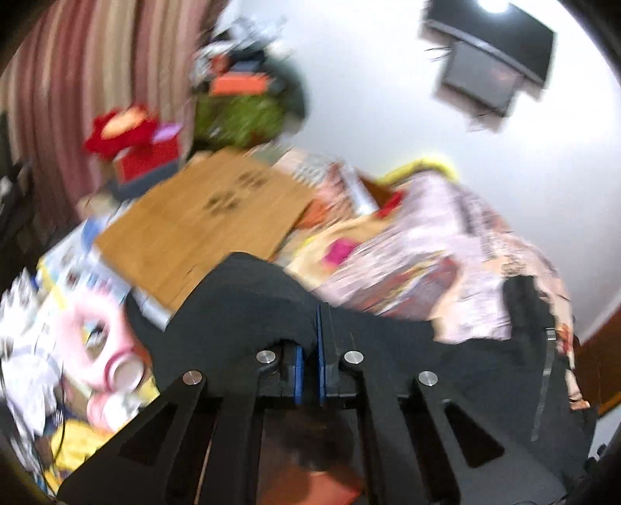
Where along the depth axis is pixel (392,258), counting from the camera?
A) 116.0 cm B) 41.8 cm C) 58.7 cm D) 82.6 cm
B) 41.8 cm
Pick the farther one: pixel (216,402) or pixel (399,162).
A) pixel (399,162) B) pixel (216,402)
A) pixel (399,162)
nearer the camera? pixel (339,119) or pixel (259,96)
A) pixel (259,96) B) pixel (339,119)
A) pixel (259,96)
